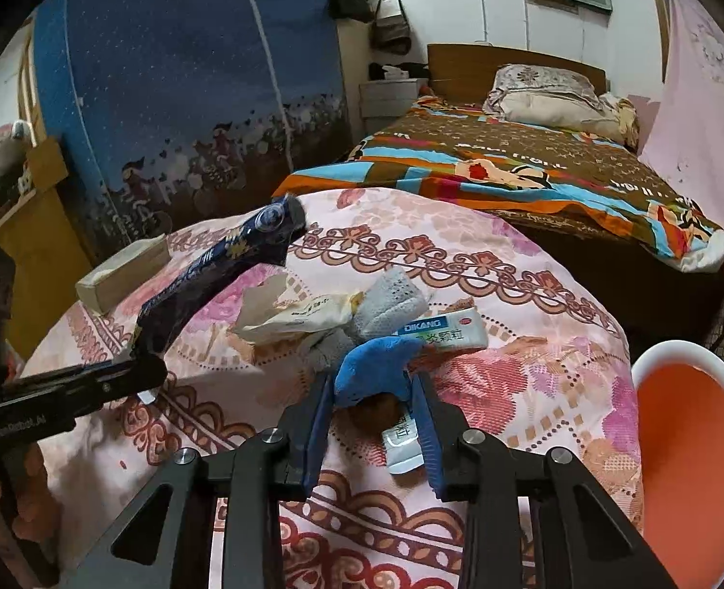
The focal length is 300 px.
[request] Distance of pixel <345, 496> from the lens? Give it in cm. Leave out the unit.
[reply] 10
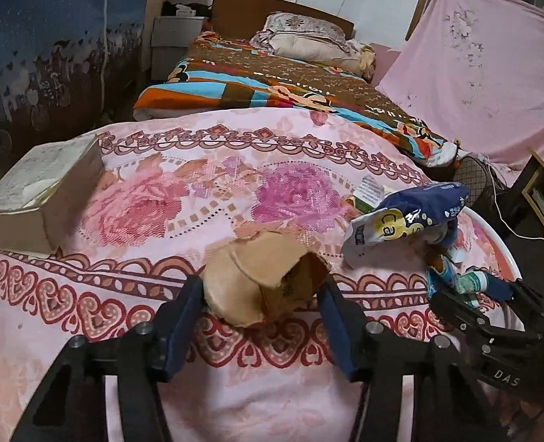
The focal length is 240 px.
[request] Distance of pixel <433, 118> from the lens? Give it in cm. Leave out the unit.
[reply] 116
